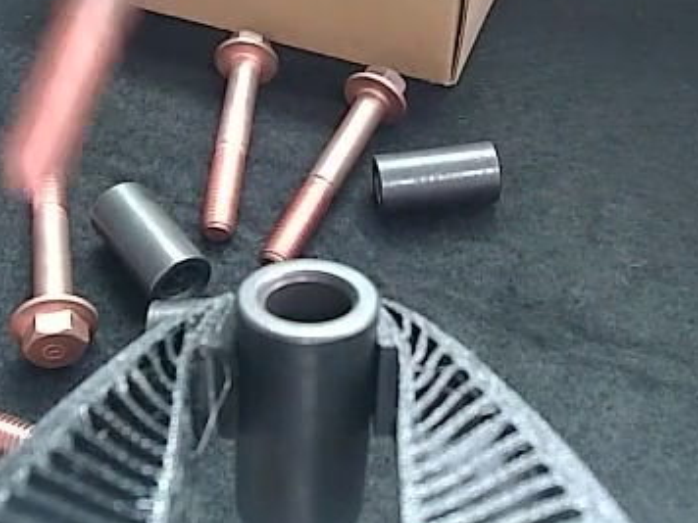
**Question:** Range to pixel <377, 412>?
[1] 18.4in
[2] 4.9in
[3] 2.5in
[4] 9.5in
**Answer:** 2

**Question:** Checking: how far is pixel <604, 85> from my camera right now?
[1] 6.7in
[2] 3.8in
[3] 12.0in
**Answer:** 3

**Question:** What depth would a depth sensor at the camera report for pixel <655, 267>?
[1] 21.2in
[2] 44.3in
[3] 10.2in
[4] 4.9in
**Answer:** 3

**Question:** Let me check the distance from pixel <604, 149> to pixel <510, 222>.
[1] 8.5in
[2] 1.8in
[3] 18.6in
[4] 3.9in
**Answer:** 2

